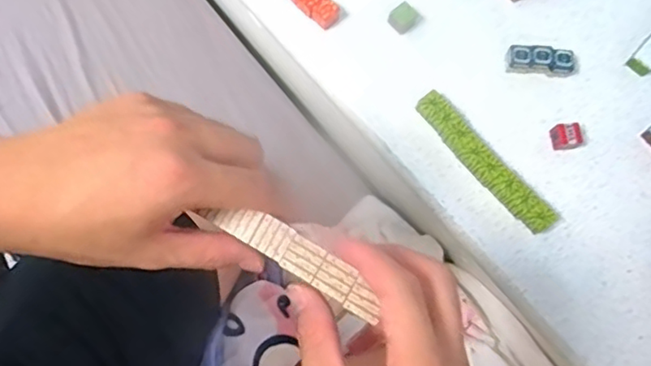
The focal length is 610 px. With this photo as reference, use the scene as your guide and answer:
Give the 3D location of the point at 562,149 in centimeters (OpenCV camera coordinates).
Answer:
(22.9, -3.3, 59.6)

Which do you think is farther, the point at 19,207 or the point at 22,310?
the point at 22,310

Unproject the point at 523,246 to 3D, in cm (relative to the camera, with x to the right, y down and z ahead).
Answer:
(18.2, 5.8, 56.9)

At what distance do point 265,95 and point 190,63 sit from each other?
128 millimetres

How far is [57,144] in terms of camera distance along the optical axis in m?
0.300

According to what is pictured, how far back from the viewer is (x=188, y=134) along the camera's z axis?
30.5 cm

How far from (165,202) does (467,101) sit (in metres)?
0.401

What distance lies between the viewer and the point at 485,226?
571 millimetres

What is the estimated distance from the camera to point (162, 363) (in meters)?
0.583

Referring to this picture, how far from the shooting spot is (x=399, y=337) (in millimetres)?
284

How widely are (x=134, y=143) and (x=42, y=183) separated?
47 millimetres

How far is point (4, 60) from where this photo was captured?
88.3 centimetres

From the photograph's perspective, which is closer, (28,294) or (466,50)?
(28,294)

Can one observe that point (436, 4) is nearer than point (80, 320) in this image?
No

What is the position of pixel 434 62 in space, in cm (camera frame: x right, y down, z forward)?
(11.2, -12.4, 62.2)

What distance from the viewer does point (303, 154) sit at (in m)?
0.921

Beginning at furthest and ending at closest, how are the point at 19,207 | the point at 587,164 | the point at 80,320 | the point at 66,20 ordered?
1. the point at 66,20
2. the point at 587,164
3. the point at 80,320
4. the point at 19,207

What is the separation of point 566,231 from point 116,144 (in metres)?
0.436

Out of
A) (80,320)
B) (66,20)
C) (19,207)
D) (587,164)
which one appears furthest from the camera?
(66,20)

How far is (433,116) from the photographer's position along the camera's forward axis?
22.77 inches

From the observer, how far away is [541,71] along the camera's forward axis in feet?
2.028

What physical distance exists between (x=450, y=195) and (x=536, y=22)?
0.702ft

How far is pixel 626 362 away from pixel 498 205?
17.0 cm
